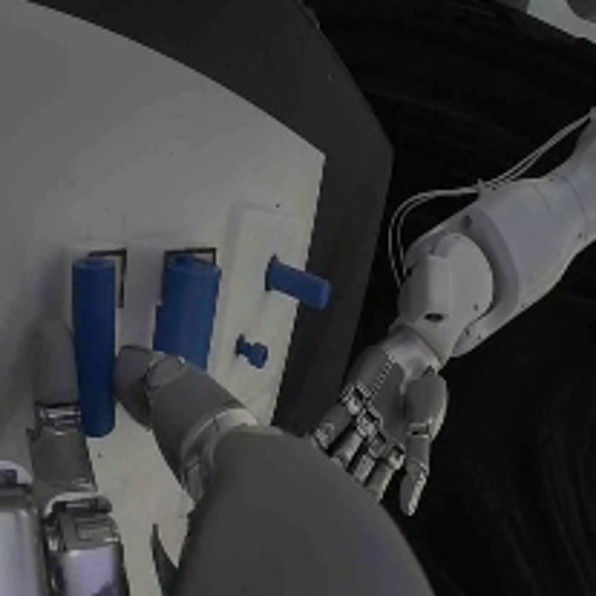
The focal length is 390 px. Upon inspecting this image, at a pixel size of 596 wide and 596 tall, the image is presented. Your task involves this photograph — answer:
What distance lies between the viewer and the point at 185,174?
190mm

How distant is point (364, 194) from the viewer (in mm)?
583

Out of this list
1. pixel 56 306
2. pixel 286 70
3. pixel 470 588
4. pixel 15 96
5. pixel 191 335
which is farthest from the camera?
pixel 470 588

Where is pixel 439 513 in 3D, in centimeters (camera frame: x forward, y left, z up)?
(98.1, -40.5, -42.1)

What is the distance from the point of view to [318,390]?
1.819 feet

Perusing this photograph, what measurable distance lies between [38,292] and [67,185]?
0.034 metres

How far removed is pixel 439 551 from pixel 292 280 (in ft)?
3.008

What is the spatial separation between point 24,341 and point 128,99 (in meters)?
0.090

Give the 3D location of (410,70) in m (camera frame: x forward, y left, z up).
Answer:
(1.419, -0.440, 0.662)

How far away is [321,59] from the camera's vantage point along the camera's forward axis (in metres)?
0.349

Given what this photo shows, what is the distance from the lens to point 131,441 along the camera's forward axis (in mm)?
181

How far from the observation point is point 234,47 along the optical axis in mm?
219

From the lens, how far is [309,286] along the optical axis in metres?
0.272

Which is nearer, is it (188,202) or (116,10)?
(116,10)

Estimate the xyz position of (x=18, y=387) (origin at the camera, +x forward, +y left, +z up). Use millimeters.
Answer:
(113, 99, -22)

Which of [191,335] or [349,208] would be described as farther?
[349,208]

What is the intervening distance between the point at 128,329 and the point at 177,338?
0.073 feet

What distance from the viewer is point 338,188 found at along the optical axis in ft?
1.489

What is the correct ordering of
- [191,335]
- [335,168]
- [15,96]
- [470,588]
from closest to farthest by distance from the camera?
1. [15,96]
2. [191,335]
3. [335,168]
4. [470,588]

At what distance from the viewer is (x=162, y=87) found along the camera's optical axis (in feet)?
0.546

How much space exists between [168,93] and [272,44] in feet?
0.388

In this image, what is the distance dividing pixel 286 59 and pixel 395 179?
3.994 feet

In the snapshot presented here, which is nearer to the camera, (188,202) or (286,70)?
(188,202)
